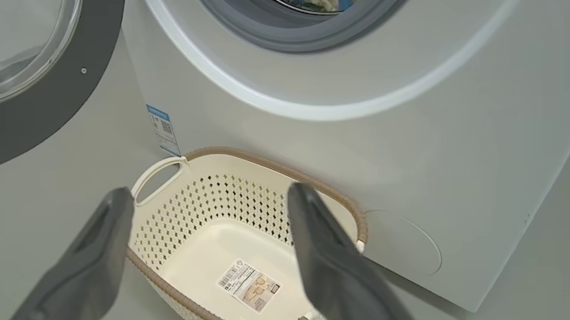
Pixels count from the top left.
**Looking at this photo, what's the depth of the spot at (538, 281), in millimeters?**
568 millimeters

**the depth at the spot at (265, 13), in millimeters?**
468 millimeters

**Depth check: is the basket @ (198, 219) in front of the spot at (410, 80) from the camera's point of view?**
no

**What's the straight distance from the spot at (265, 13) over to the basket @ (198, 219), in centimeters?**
33.1 centimeters

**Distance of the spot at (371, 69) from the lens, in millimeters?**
399 millimeters

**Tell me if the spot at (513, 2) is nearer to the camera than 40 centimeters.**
yes

